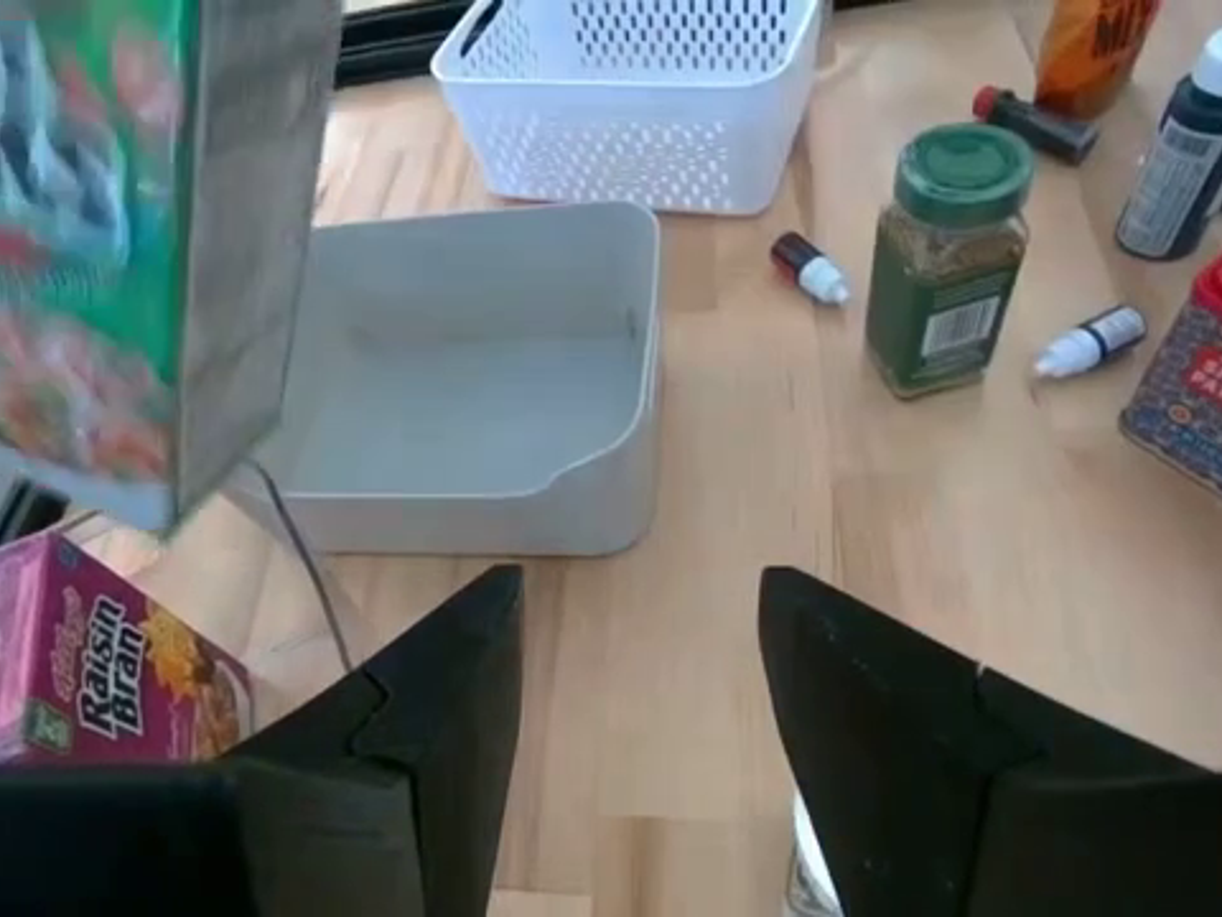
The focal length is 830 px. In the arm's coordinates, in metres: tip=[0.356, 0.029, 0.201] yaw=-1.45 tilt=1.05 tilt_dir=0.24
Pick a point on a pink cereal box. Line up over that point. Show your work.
Pink cereal box: pixel (31, 676)
Going straight down, the gripper lands: below the image
Gap right in the image ≈ -0.179 m
Gap up in the image ≈ 0.044 m
Image right, in the arm's axes = (cos(yaw), sin(yaw)) = (cos(-1.45), sin(-1.45)) = (0.121, -0.993)
Image up, in the arm's axes = (-sin(yaw), cos(yaw)) = (0.993, 0.121)
Move = gap right × image right + gap up × image up = -0.179 × (0.121, -0.993) + 0.044 × (0.993, 0.121) = (0.022, 0.183) m
Goal = tip + move = (0.356, 0.029) + (0.022, 0.183) = (0.378, 0.212) m
Distance to move = √(0.022² + 0.183²) = 0.184 m
Lined up already (within 0.02 m)? 0.184 ≥ 0.02, so no
